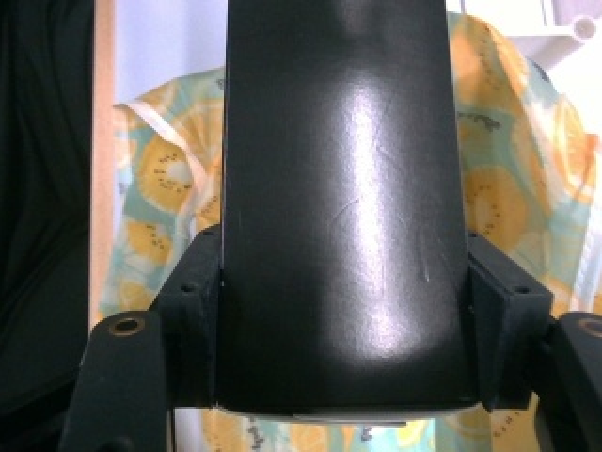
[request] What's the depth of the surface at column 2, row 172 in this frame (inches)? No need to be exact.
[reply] 12 in
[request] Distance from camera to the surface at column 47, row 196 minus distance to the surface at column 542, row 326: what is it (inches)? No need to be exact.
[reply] 10 in
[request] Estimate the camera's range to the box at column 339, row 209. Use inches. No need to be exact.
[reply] 3 in
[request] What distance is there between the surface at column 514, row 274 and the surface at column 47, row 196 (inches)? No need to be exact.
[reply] 14 in
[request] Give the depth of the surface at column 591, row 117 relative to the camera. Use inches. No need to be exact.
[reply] 10 in
